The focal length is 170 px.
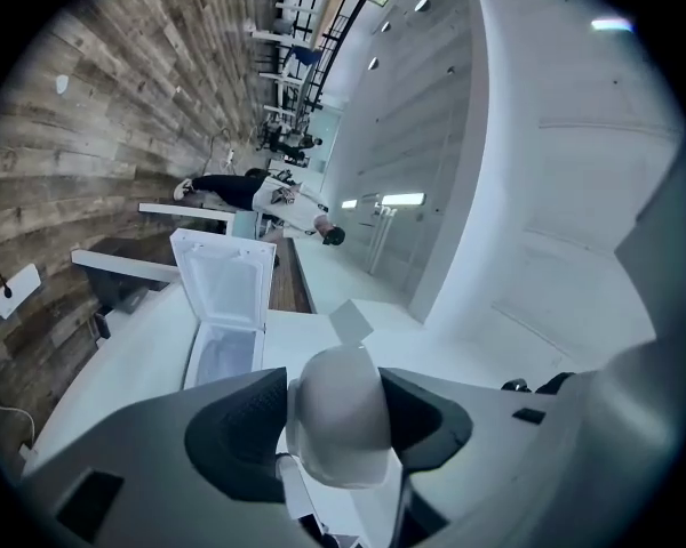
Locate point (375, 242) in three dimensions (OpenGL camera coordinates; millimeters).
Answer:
(598, 579, -3121)

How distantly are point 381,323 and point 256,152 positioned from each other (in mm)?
4289

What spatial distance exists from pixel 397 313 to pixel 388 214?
7.058 feet

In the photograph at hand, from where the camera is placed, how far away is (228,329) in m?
0.517

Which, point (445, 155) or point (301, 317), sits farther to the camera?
point (445, 155)

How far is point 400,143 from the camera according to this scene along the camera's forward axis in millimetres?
3317

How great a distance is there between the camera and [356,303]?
1.213 m

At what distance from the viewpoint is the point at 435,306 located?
3.811ft

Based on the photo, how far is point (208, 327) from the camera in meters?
0.477

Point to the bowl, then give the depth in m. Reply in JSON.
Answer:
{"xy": [338, 440], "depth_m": 0.067}

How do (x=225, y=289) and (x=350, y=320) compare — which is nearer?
(x=225, y=289)

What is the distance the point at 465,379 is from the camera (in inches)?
36.18

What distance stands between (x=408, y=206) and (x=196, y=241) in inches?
111.14

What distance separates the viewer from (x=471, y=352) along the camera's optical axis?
1287 mm

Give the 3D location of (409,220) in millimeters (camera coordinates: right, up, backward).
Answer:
(1131, 903, -2774)

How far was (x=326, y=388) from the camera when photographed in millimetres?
83

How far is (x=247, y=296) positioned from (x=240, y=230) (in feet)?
2.983

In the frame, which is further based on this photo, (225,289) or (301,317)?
(301,317)
